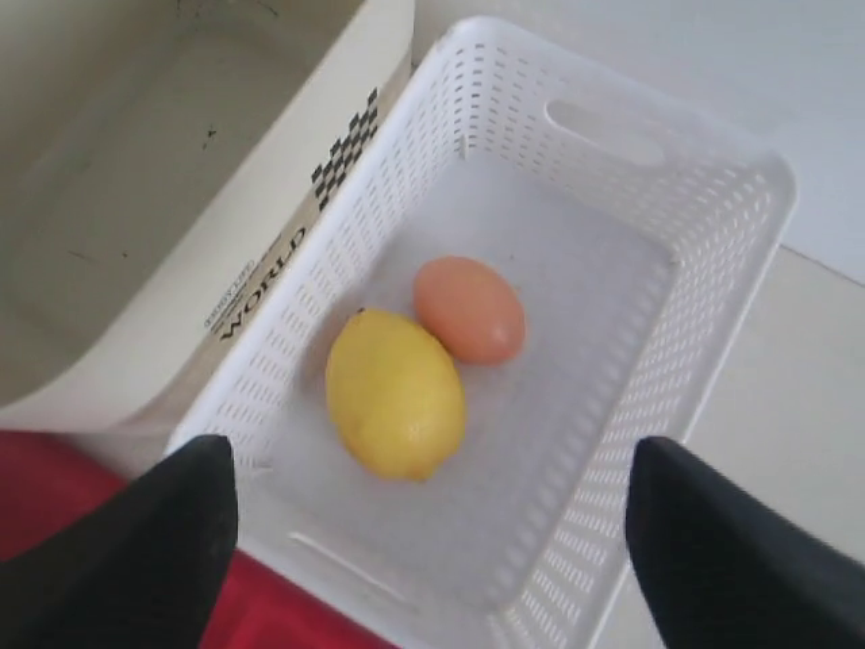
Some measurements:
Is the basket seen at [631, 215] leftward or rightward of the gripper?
Right.

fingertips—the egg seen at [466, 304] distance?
165 mm.

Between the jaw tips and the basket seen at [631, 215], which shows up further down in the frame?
The jaw tips.

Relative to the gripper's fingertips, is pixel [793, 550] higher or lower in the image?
Lower.

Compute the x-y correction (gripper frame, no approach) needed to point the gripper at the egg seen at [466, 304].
Right: 16 mm; down: 28 mm.

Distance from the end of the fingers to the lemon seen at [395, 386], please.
136 mm.

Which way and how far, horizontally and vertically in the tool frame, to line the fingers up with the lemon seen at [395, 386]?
Left: 13 mm; down: 48 mm.

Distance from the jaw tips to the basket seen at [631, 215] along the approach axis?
209 mm.

